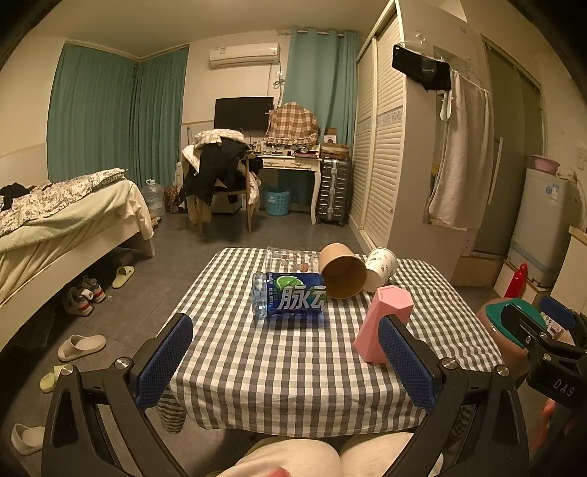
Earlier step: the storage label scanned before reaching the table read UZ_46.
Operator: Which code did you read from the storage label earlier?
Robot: It was UZ_46.
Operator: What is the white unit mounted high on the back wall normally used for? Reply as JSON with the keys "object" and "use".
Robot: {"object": "air conditioner", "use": "cooling or heating the air in a room"}
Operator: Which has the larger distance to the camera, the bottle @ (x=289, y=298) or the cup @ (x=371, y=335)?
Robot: bottle
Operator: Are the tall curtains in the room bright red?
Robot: No, the curtains are a green-teal colour.
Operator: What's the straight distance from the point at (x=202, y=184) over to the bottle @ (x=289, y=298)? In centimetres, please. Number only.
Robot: 148.9
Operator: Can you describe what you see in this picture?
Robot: Two black gripper fingers reach towards a table with a checked cloth holding a few cups, a pink object and a bottle with a blue label, in a room with a bed, a cluttered desk and shoes on the floor.
